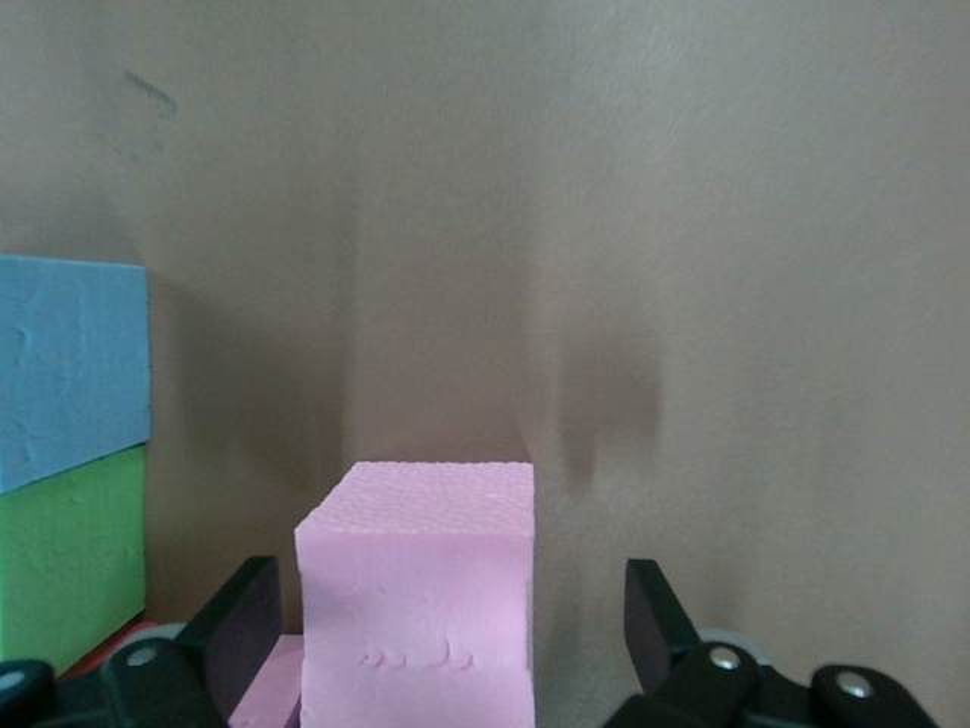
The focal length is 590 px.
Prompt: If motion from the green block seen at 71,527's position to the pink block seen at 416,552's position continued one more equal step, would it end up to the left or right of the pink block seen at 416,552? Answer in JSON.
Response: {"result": "right"}

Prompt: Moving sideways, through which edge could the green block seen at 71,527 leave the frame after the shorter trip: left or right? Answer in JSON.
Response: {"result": "left"}

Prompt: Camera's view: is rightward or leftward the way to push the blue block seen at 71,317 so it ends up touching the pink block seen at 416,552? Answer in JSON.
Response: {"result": "rightward"}

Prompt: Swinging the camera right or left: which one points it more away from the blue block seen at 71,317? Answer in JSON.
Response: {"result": "right"}

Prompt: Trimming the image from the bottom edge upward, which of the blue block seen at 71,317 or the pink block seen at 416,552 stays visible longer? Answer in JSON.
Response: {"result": "the blue block"}

